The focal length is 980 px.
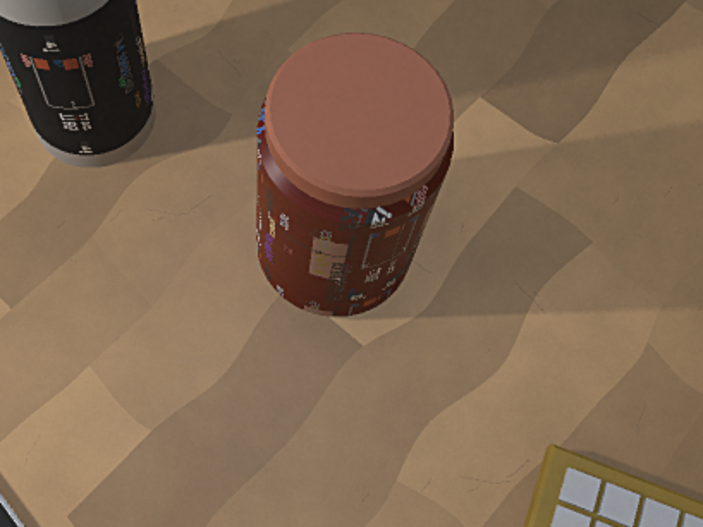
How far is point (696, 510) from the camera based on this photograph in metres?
0.48

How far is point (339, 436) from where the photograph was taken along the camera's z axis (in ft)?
1.62

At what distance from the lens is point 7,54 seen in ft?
1.46

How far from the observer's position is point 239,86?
0.56m
